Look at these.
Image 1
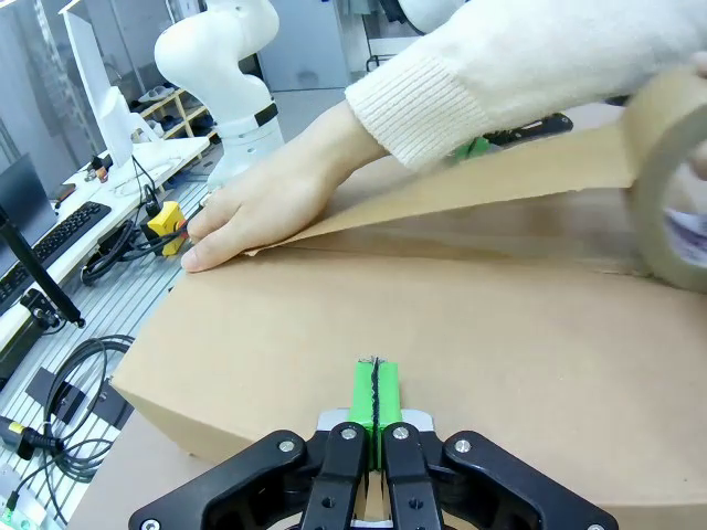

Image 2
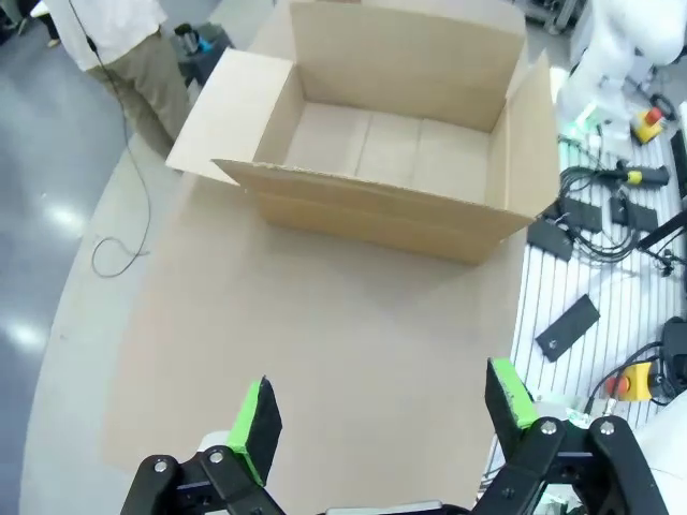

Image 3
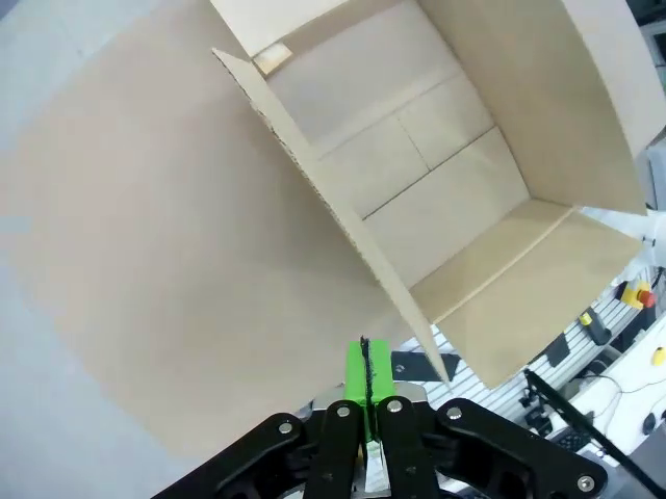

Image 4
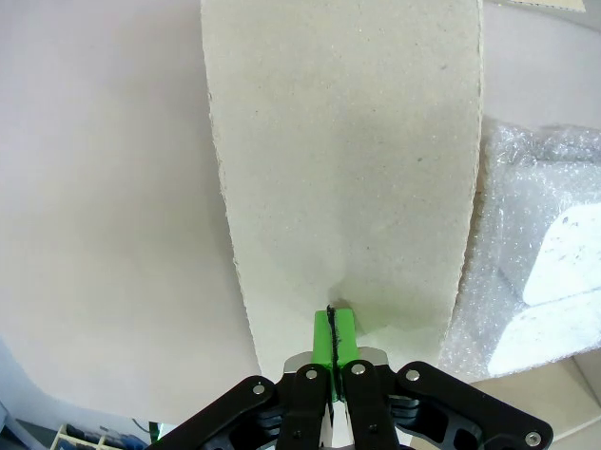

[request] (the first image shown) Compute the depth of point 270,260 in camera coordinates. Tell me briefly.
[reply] It's 24.8 centimetres away.
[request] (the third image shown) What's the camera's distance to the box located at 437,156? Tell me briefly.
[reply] Maybe 48.3 centimetres.
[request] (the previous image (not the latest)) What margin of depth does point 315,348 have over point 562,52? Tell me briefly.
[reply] Point 315,348 is 25.1 centimetres farther back.
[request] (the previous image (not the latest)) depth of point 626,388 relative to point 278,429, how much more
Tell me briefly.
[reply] Something like 69.9 centimetres.
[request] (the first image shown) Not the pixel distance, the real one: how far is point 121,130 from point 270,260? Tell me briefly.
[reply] Best guess: 73.1 centimetres.
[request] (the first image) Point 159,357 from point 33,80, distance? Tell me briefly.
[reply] I'd say 265.9 centimetres.
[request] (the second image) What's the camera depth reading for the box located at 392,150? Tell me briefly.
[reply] 63.8 centimetres or so.
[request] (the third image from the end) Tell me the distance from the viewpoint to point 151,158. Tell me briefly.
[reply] I'd estimate 173.3 centimetres.
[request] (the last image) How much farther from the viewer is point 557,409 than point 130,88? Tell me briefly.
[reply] Looks like 6.9 centimetres.
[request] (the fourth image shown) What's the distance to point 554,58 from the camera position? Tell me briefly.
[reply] The depth is 16.1 centimetres.
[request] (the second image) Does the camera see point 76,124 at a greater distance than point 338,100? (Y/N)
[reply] Y
